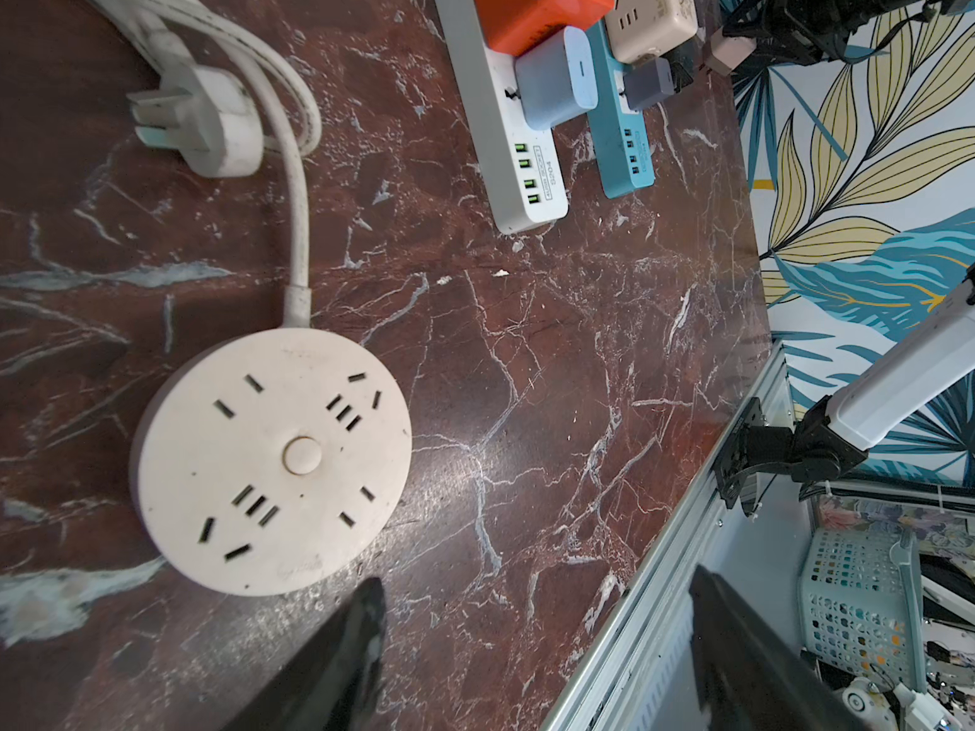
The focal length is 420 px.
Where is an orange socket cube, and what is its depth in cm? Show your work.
Location: (527, 5)
Endpoints: (479, 16), (604, 16)
Size in the image = 604 − 479 = 125 px
Real size ≈ 7.6 cm
Depth = focal length × real size ÷ size in the image = 420 × 7.6 ÷ 125 = 25.5 cm
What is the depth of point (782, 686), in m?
0.064
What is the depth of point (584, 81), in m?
0.266
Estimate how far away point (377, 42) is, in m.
0.241
